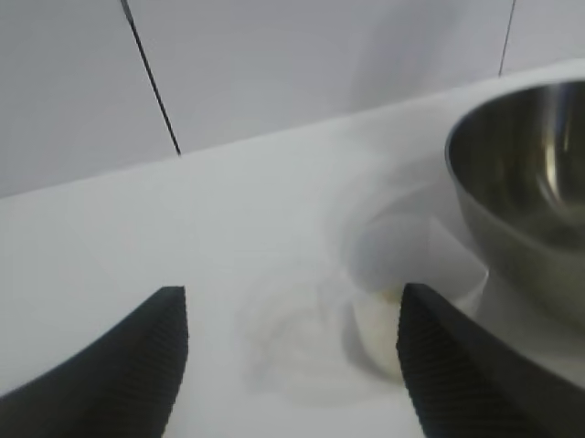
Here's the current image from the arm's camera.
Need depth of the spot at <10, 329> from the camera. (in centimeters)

36.4 centimeters.

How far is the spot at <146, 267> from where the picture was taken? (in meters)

0.394 meters.

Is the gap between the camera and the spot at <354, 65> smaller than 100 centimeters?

Yes.

